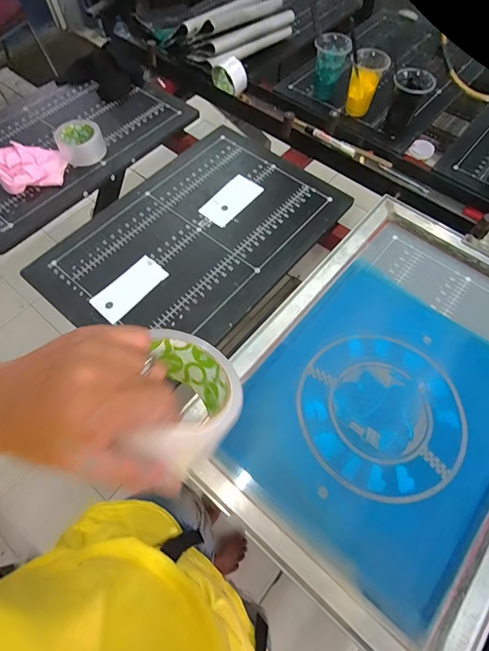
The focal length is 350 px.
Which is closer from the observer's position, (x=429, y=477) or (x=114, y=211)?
(x=429, y=477)

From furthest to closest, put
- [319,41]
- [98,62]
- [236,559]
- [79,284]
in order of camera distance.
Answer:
[236,559] > [98,62] > [319,41] > [79,284]

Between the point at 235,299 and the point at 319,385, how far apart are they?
0.726 ft

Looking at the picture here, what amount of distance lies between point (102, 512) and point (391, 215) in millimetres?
754

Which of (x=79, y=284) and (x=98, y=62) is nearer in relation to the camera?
(x=79, y=284)

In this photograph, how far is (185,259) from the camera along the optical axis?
702 millimetres

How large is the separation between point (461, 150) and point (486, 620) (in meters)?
0.945

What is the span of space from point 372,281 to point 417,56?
3.025 ft

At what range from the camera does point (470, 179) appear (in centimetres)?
81.3

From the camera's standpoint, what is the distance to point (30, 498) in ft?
4.548

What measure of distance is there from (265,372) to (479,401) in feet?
1.175

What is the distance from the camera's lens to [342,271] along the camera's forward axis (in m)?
0.683

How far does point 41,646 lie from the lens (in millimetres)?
200

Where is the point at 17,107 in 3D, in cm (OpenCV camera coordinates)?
(-61.5, -59.1, 93.6)

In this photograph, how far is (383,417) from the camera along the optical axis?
21.97 inches

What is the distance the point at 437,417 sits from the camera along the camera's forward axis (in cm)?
55.8

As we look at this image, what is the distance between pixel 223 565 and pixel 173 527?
0.840m

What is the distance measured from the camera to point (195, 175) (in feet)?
2.652

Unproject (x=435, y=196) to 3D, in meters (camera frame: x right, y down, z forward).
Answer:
(0.433, -0.291, 0.781)

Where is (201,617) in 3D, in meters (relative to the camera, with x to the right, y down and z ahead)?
(-0.037, 0.252, 0.297)

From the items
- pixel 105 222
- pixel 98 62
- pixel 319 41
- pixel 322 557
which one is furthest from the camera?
pixel 98 62

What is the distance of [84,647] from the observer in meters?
0.217

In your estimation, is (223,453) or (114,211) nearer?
(223,453)
